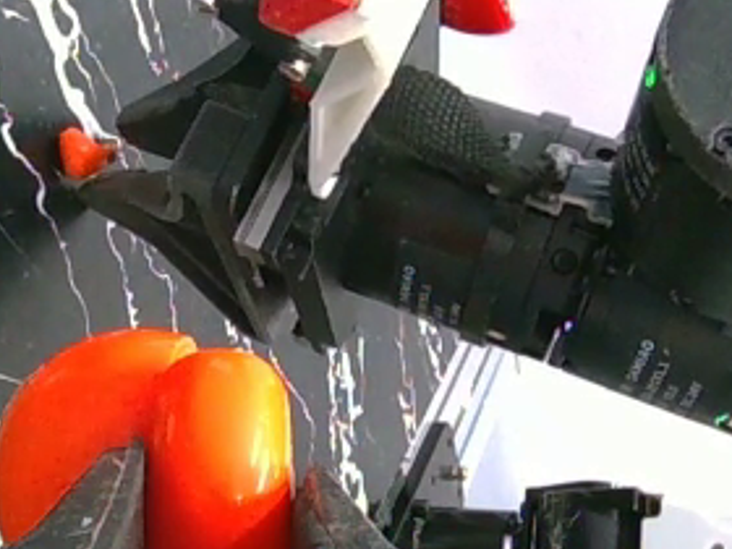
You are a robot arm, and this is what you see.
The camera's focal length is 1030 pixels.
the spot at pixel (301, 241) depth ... 232 mm.
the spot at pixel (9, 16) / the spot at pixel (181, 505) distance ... 220 mm.
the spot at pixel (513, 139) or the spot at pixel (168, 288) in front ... The spot at pixel (513, 139).
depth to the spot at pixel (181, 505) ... 128 mm.
